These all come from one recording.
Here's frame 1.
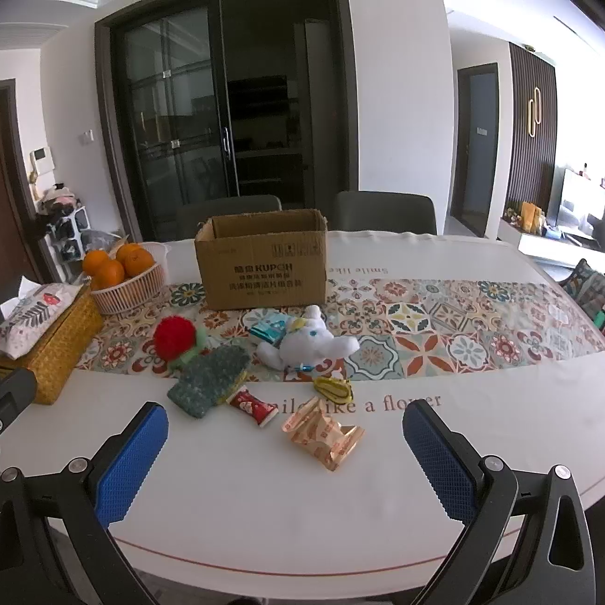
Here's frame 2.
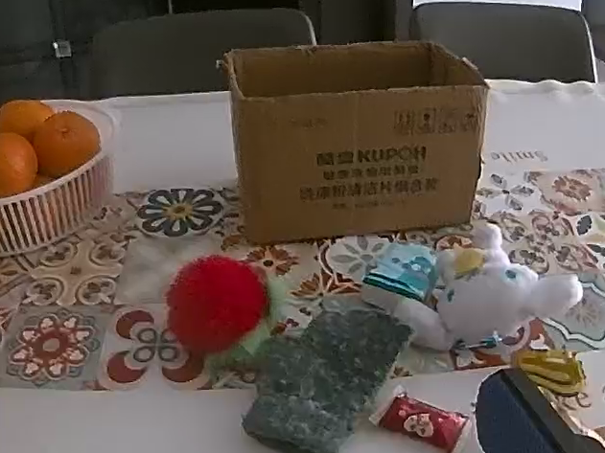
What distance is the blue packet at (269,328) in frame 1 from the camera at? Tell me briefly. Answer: Around 476 mm.
